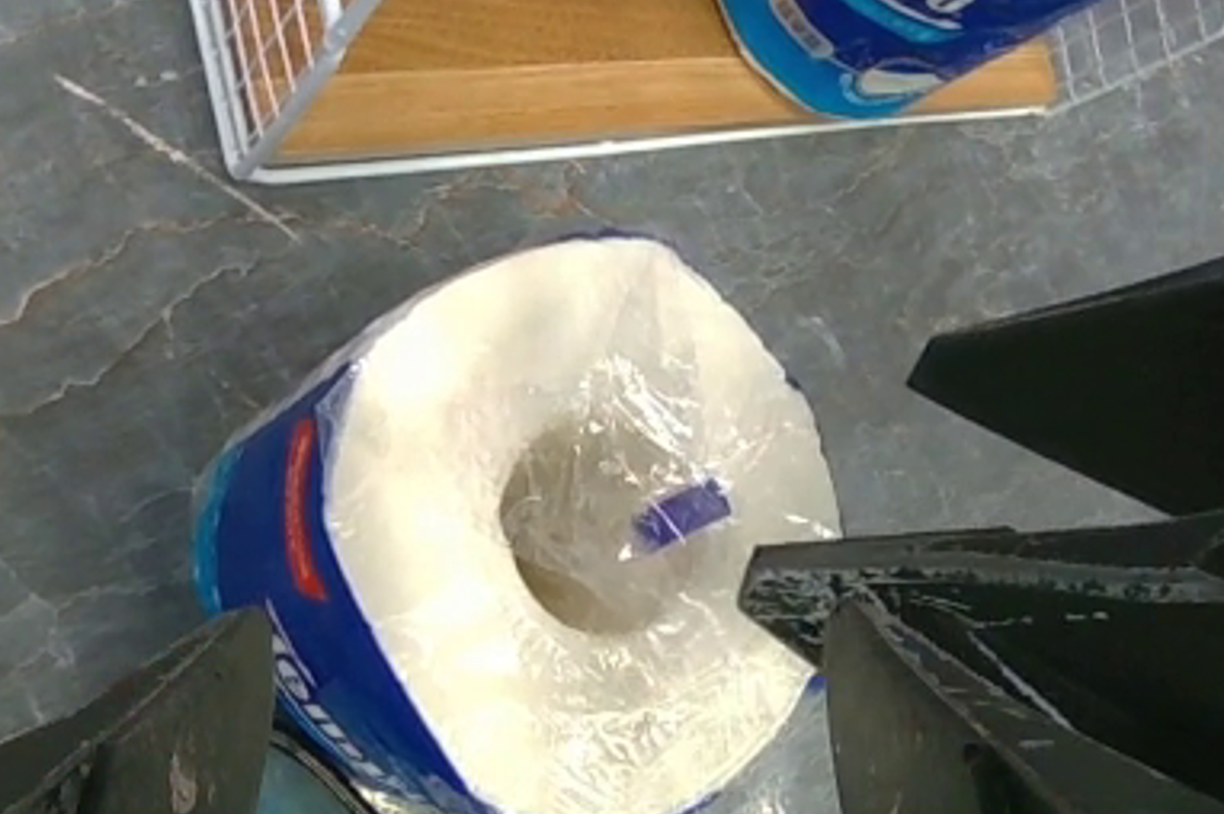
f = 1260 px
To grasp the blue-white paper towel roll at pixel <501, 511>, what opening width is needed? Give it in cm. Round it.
roughly 12 cm

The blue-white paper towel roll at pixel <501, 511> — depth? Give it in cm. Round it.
roughly 22 cm

